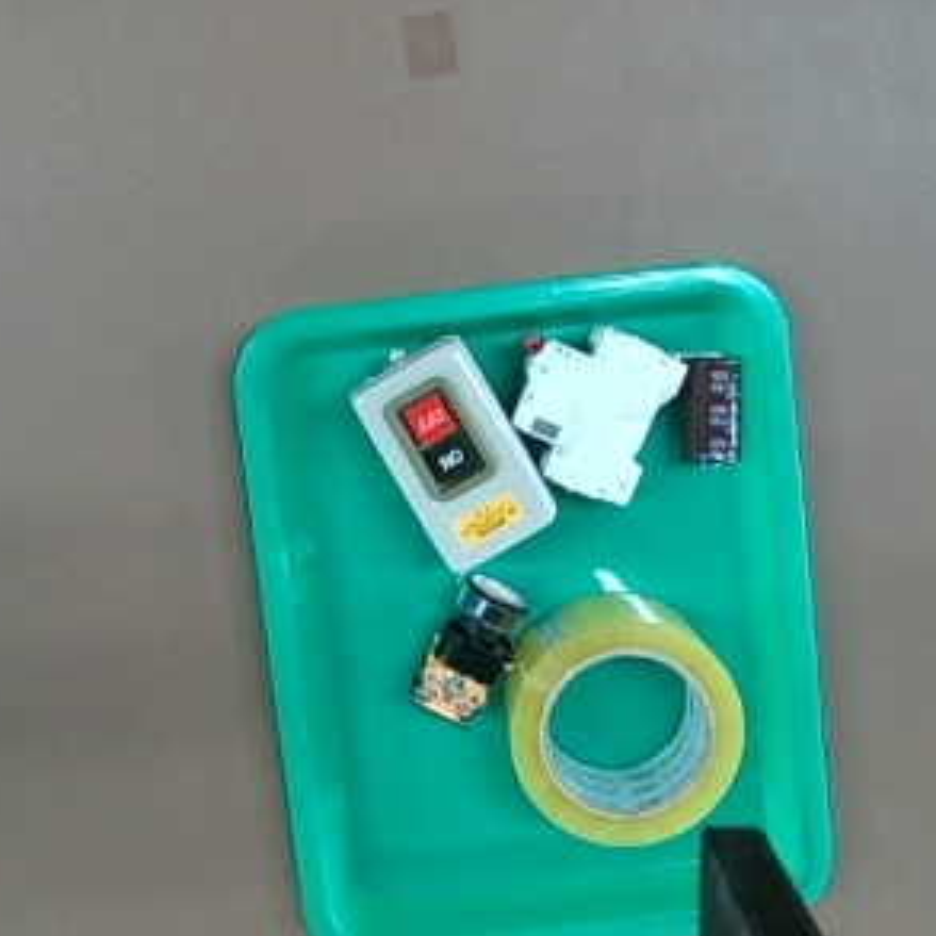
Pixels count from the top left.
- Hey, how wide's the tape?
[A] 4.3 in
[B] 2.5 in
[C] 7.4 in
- [A] 4.3 in
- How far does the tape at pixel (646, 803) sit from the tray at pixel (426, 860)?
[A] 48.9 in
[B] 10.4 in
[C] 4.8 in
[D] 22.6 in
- [C] 4.8 in
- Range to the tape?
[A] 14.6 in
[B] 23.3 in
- [B] 23.3 in
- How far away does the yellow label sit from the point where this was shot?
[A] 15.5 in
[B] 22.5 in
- [B] 22.5 in
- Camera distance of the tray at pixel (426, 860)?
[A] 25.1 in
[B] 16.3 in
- [A] 25.1 in
